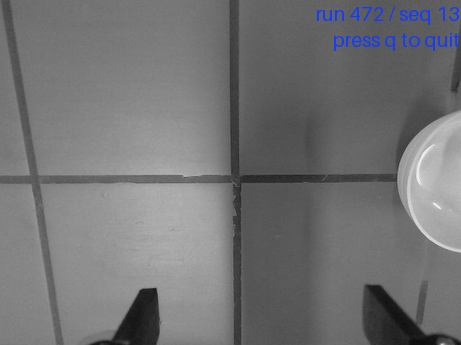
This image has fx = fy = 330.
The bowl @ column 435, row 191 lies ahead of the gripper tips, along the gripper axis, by twenty-four centimetres.
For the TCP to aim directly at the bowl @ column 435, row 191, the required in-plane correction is twenty-two centimetres to the right and one centimetre up.
